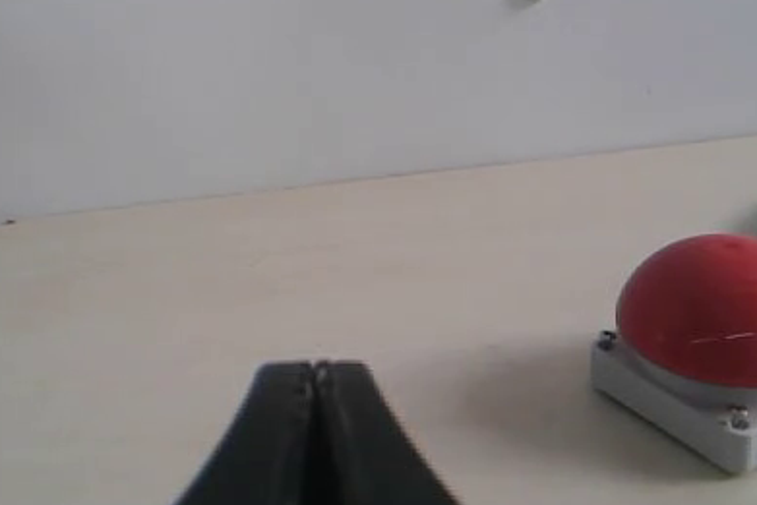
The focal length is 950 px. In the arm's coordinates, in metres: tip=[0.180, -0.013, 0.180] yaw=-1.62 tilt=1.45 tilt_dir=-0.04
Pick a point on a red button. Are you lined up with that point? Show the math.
Red button: pixel (728, 312)
Spot straight below the gripper: below the picture
Error right in the picture ~ 0.156 m
Error up in the picture ~ 0.238 m
Picture right, in the arm's axes = (cos(yaw), sin(yaw)) = (cos(-1.62), sin(-1.62)) = (-0.049, -0.999)
Picture up, in the arm's axes = (-sin(yaw), cos(yaw)) = (0.999, -0.049)
Move = error right * picture right + error up * picture up = 0.156 * (-0.049, -0.999) + 0.238 * (0.999, -0.049) = (0.230, -0.168) m
New position = tip + move = (0.180, -0.013) + (0.230, -0.168) = (0.410, -0.181) m
Distance to move = sqrt(0.230**2 + (-0.168)**2) = 0.285 m
Lined up (within 0.02 m)? 0.285 >= 0.02, so no
